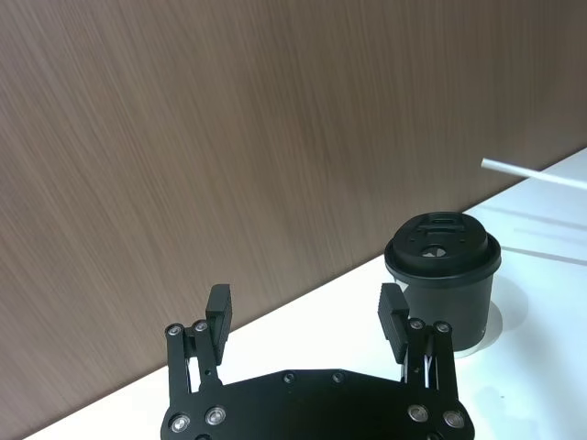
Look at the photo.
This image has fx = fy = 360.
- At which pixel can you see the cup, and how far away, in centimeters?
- 444,276, 26.0 centimeters
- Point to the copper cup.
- The camera can't see the copper cup from here.
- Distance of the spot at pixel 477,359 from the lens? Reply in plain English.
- 30.3 centimeters or so.
